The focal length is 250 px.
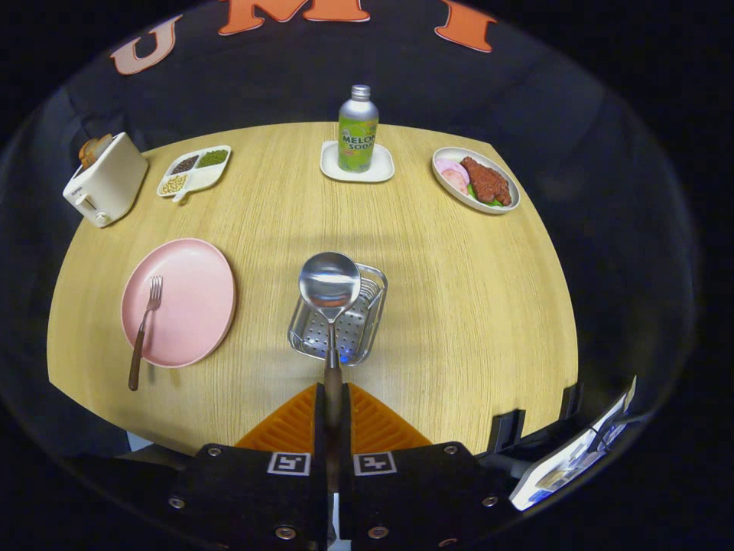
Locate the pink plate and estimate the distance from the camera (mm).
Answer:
(197, 291), 297 mm

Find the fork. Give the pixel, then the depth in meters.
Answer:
[137, 360], 0.203 meters

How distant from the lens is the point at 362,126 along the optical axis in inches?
12.59

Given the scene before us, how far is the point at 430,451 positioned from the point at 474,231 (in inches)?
15.96

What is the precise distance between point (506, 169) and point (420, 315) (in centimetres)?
51.3

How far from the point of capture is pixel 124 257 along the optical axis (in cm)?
30.4

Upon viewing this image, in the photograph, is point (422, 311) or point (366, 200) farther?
point (366, 200)

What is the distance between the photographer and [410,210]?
40.2 centimetres

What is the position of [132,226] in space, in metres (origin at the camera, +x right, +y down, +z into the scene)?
(-0.471, -0.127, 0.334)

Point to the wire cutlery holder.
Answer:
(372,321)

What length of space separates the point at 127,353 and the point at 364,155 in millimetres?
550

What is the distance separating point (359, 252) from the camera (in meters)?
0.361

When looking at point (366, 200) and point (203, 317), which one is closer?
point (203, 317)

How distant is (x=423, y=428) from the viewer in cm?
26.8

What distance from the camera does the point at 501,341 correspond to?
1.091 ft

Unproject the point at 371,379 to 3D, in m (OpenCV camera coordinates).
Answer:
(0.010, 0.150, 0.290)

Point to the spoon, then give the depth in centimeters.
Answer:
(330, 306), 16.5 centimeters

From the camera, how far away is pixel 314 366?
0.287 meters

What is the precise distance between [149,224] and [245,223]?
0.225 metres

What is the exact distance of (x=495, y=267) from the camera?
1.246 ft
